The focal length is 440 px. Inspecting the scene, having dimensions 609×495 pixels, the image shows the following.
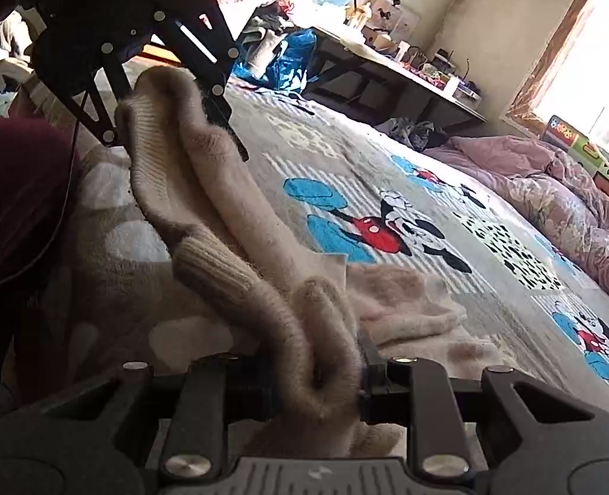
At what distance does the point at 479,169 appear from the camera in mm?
1703

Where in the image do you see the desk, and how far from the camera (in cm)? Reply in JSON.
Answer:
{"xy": [379, 61], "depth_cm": 157.5}

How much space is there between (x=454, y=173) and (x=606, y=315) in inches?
27.19

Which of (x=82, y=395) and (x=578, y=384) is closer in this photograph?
(x=82, y=395)

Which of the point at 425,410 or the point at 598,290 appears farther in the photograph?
the point at 598,290

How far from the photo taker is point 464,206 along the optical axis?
3.710 feet

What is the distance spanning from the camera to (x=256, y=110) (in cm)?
91.2

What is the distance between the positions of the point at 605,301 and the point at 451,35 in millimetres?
1827

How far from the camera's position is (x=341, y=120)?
4.091 feet

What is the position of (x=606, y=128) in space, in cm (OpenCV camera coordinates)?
(140.9, -54.9, 163.9)

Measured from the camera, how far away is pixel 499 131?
2015 mm

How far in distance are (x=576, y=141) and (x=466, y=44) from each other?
2.978 feet

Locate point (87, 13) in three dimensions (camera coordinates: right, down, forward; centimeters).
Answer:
(-12.2, -12.9, 19.8)

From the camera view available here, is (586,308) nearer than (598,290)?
Yes

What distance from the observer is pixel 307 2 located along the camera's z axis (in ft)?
5.175

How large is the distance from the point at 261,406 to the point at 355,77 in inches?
97.83

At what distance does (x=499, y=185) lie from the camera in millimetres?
1574

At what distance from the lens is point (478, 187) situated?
56.73 inches
